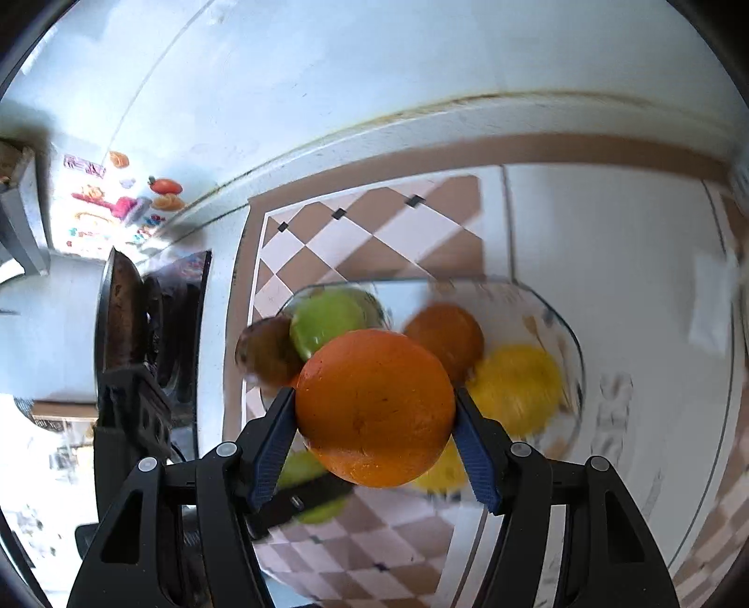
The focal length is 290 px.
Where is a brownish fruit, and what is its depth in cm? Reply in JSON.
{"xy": [443, 328], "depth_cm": 16.2}
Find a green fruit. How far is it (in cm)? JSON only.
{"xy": [331, 313], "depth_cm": 20.5}
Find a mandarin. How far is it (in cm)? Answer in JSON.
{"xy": [375, 401], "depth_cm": 9.2}
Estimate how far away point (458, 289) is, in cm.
19.3
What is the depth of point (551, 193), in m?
0.185
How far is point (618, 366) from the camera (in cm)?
15.0
